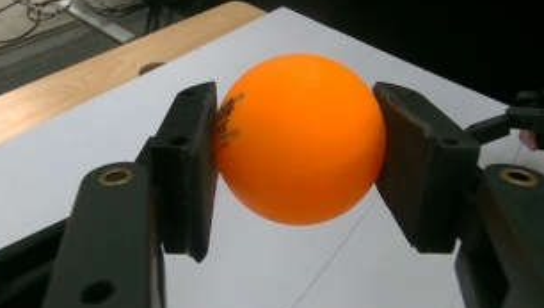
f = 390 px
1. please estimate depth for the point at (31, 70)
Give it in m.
1.568
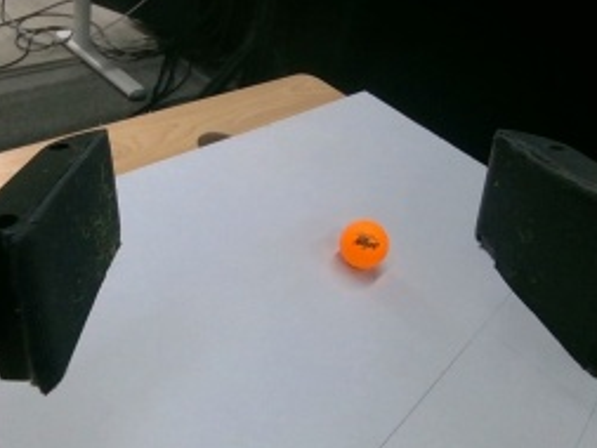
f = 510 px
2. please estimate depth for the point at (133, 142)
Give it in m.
0.525
